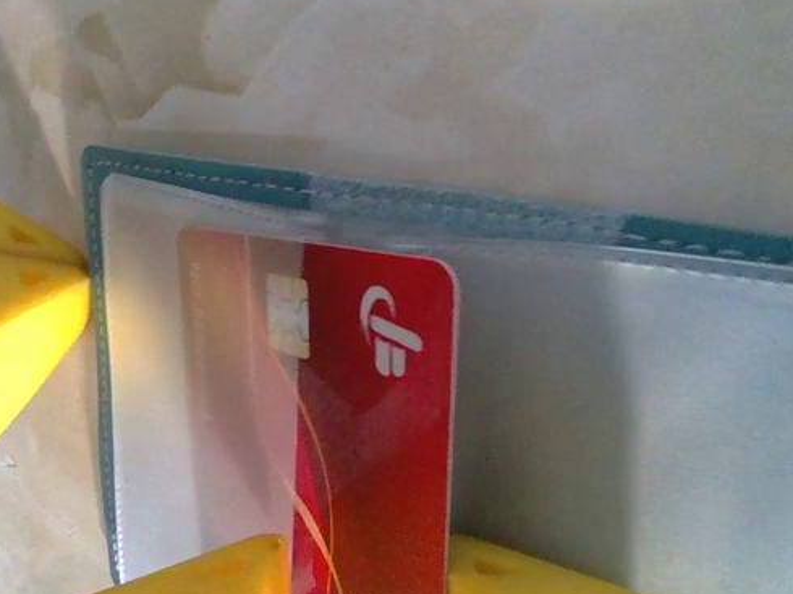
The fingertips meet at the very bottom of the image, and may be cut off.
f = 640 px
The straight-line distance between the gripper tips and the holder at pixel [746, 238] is 2.6 inches.
